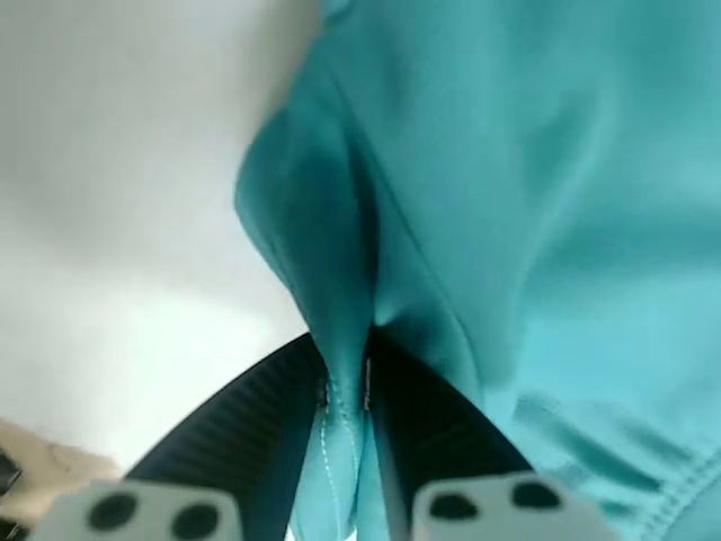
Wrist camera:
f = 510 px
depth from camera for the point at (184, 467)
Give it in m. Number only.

0.084

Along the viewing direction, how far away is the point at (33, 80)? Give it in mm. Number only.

101

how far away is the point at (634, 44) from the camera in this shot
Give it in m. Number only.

0.087

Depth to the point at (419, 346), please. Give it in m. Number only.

0.120

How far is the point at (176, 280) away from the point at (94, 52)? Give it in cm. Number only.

5.0

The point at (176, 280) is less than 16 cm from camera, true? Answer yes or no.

Yes.

